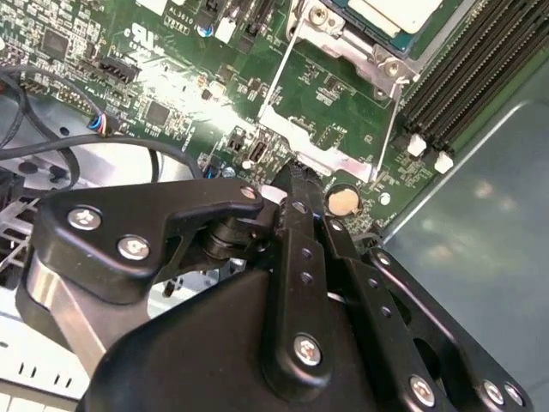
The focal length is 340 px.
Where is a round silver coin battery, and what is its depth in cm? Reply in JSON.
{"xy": [343, 201], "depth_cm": 21.5}
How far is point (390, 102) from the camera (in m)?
0.187
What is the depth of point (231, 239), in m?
0.115
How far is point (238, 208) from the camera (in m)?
0.109
